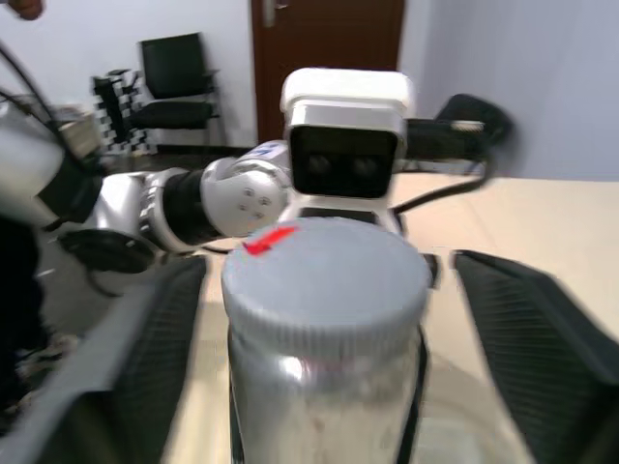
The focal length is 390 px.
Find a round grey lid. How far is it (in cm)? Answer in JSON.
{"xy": [338, 289], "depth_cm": 7.5}
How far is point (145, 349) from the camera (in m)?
0.064
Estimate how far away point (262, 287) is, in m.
0.075
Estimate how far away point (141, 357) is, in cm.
6.3
